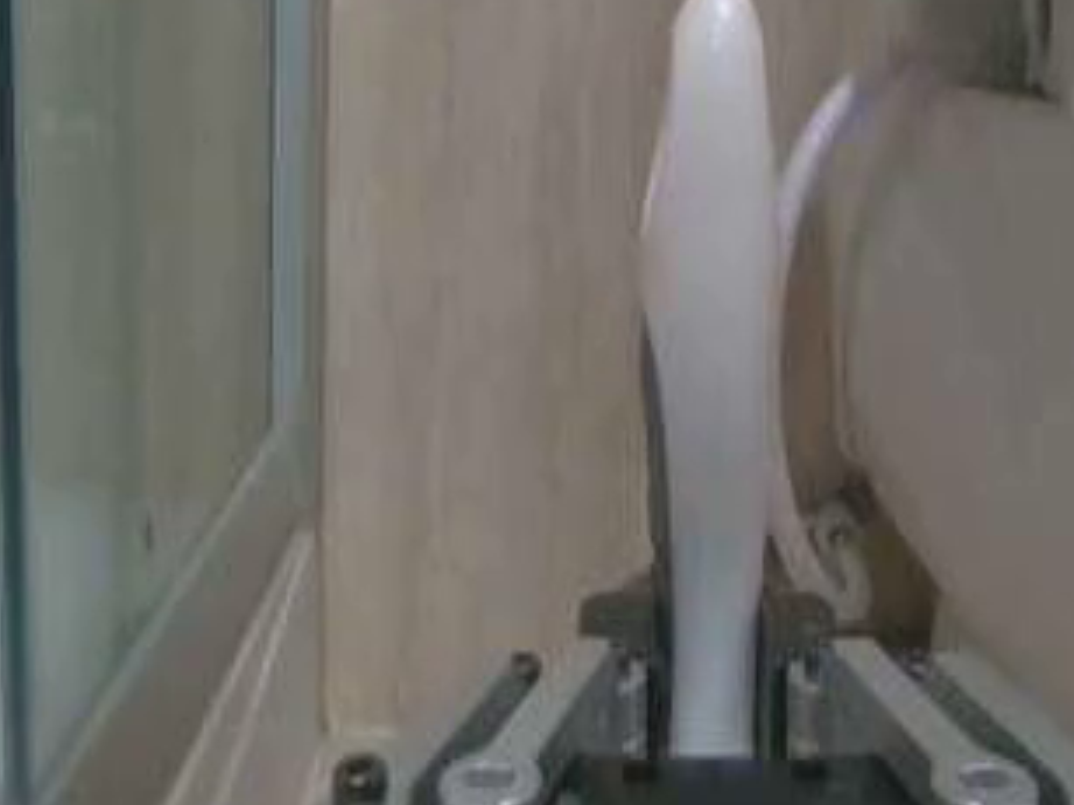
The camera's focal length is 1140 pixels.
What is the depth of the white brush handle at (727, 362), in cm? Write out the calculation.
Real size ≈ 1.9 cm
Edges: (652, 362), (771, 362)
Size in the image = 771 − 652 = 119 px
Depth = focal length × real size ÷ size in the image = 1140 × 1.9 ÷ 119 = 18.2 cm
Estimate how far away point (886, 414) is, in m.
0.630
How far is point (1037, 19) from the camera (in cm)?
51.6
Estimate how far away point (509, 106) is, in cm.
81.9
